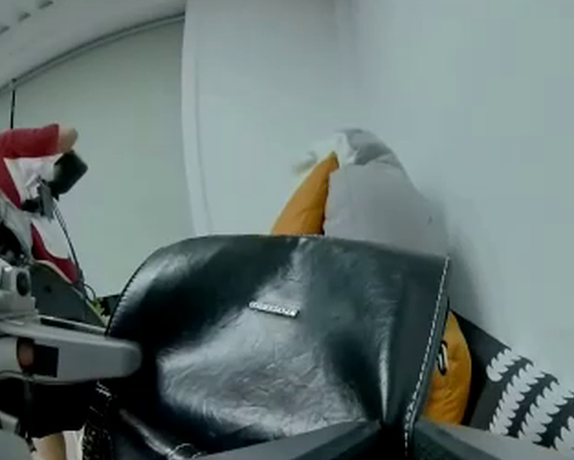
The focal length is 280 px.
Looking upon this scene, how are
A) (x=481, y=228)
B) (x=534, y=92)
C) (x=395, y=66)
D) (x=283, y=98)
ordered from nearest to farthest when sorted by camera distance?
(x=534, y=92) → (x=481, y=228) → (x=395, y=66) → (x=283, y=98)

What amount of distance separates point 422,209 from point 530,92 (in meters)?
0.273

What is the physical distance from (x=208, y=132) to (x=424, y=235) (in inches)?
60.28

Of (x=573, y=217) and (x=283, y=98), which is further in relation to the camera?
(x=283, y=98)

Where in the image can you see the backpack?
(277, 327)

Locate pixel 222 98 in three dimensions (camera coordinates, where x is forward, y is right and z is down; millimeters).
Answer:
(1671, -400, -756)

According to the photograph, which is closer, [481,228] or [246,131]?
[481,228]

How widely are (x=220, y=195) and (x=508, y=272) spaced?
1560 millimetres

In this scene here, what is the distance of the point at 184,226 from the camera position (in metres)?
1.919

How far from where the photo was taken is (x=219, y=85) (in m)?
1.671

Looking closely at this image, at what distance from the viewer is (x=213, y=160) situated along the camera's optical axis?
1.698 metres

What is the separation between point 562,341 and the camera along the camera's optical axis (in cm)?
23.9

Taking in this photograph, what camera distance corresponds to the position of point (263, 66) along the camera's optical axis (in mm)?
1639

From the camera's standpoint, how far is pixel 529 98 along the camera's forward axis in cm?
29.7

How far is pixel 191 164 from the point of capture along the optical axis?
5.621 ft

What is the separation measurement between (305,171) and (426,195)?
35.1cm

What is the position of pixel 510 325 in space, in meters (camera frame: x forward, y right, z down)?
(0.363, 0.389, 0.166)

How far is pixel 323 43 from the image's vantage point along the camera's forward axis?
5.249ft
